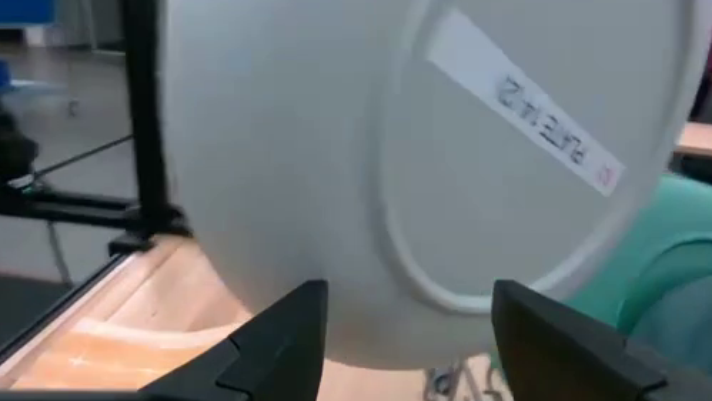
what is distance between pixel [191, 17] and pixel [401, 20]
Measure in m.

About 0.046 m.

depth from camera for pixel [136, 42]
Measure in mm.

About 599 mm.

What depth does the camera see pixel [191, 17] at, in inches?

About 4.0 in.

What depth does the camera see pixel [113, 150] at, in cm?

About 334.0 cm.

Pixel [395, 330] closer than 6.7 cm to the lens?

No.

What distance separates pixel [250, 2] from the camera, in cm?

About 9.6 cm.

